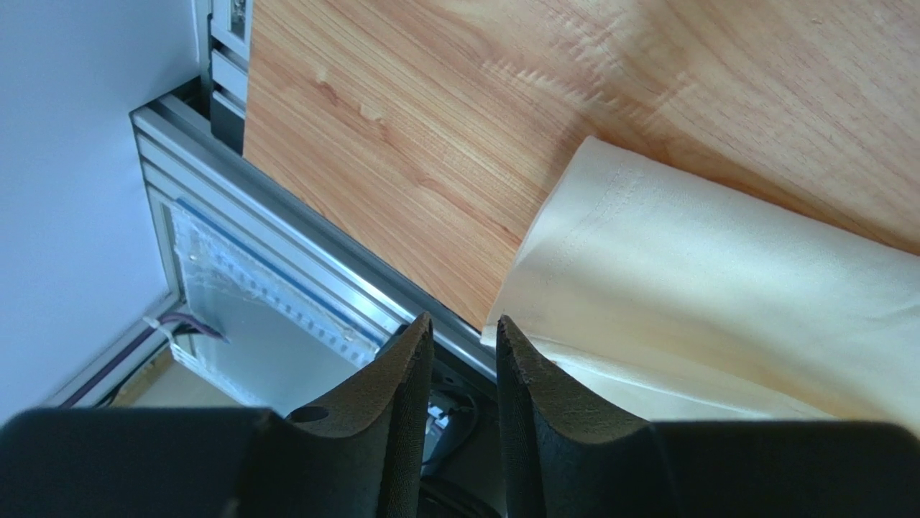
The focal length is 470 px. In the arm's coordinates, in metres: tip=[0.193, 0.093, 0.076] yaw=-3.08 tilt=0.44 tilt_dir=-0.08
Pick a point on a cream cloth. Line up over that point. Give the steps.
Cream cloth: pixel (716, 308)
Spot straight below the gripper: (539, 197)
Offset right in the image ≈ 0.080 m
Offset up in the image ≈ -0.023 m
Image right, in the arm's axes = (cos(yaw), sin(yaw)) = (cos(-3.08), sin(-3.08)) = (-0.998, -0.062)
Image up, in the arm's axes = (-sin(yaw), cos(yaw)) = (0.062, -0.998)
Move = offset right · image right + offset up · image up = 0.080 · (-0.998, -0.062) + (-0.023) · (0.062, -0.998) = (-0.081, 0.018) m
New position = tip + move = (0.193, 0.093) + (-0.081, 0.018) = (0.112, 0.111) m
Length of the move = √((-0.081)² + 0.018²) = 0.083 m
Already lined up (within 0.02 m)? 0.083 ≥ 0.02, so no
